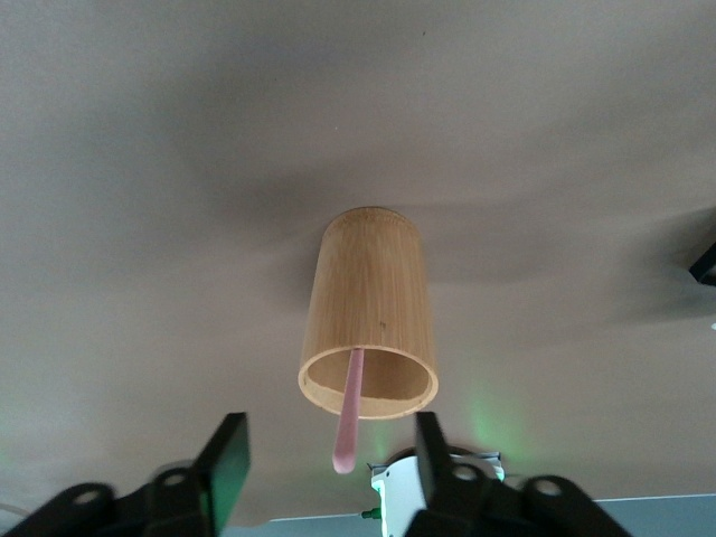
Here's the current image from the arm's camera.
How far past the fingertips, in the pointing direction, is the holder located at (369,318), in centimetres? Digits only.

8.9

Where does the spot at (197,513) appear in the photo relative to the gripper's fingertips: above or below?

below

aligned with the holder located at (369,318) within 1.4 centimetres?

no

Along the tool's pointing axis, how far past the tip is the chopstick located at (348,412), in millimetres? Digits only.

31

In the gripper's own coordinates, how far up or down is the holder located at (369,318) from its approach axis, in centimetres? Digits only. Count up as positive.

2.2

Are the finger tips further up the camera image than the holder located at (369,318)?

no

